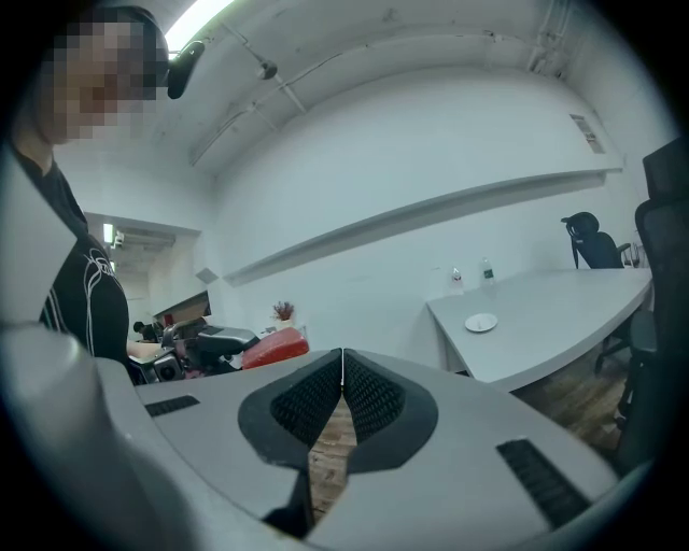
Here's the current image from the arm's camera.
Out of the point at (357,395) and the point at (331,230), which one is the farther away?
point at (331,230)
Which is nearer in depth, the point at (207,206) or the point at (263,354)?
point at (263,354)
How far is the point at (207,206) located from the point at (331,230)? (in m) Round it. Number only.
1.9
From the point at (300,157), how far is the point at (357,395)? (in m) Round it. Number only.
1.8
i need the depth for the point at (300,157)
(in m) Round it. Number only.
1.4
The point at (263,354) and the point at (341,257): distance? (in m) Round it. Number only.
1.3
